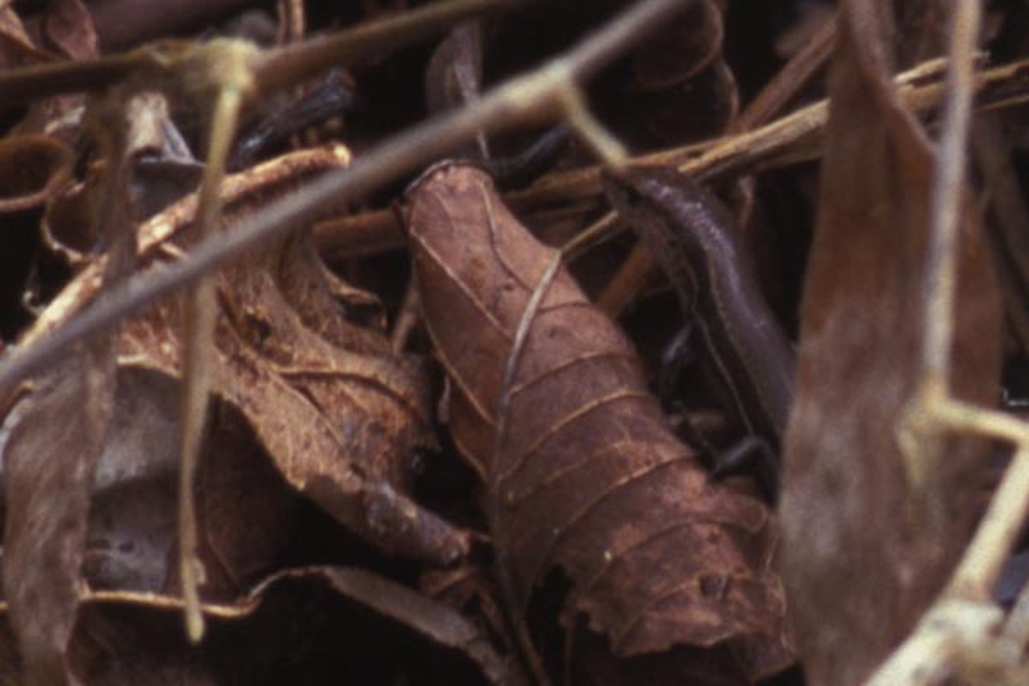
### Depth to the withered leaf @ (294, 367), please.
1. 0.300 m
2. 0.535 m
1.

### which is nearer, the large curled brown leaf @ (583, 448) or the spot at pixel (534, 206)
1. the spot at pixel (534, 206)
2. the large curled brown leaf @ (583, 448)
2.

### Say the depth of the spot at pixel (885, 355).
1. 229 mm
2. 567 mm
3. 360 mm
1.

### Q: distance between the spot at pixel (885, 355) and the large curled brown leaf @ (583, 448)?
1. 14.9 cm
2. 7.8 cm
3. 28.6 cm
2.

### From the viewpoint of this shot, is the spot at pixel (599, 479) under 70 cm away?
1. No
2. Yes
2.

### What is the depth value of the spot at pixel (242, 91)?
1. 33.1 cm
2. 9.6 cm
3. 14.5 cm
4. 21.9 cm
4.

